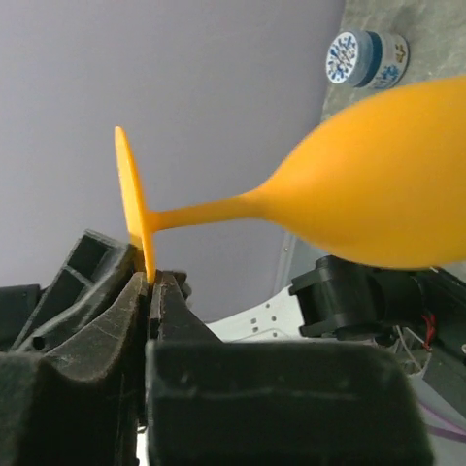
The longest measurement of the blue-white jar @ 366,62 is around 89 mm.
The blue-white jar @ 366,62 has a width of 60 mm.
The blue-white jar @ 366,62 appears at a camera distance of 479 mm.
